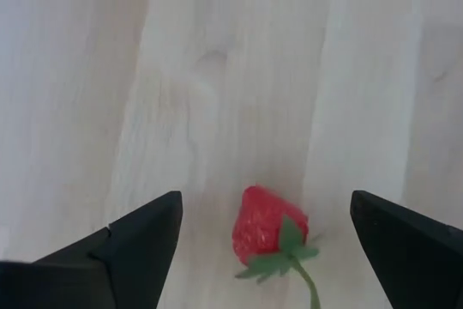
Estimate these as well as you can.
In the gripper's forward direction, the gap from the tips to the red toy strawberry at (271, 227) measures 0.005 metres.
